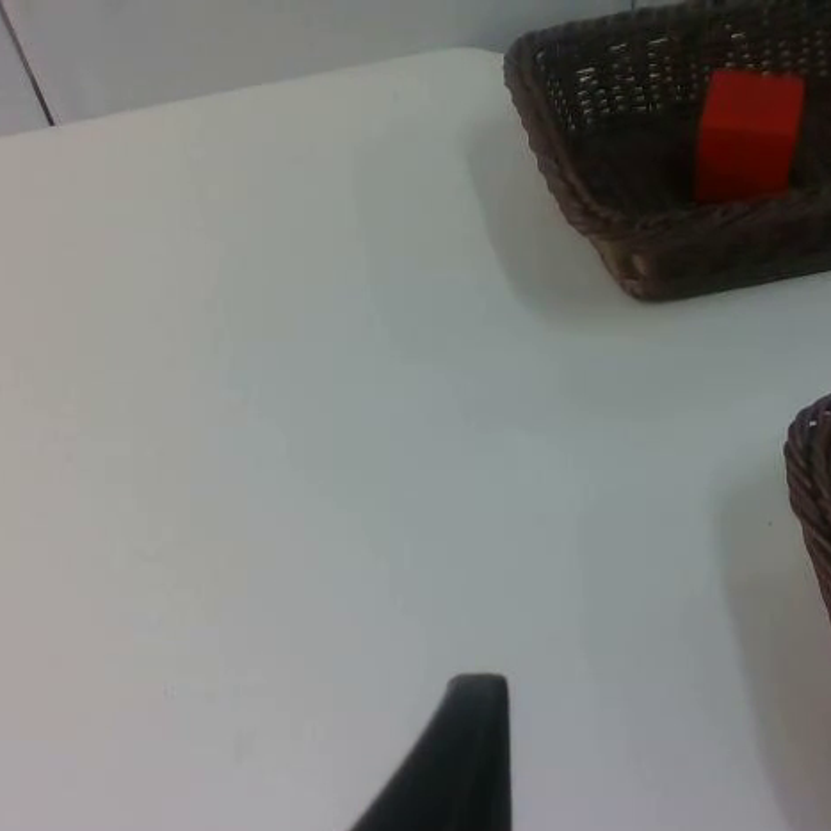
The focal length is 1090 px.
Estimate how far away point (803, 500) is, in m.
0.415
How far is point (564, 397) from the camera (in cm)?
53.8
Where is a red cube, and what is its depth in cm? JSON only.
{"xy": [746, 134], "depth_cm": 56.1}
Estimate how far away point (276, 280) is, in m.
0.602
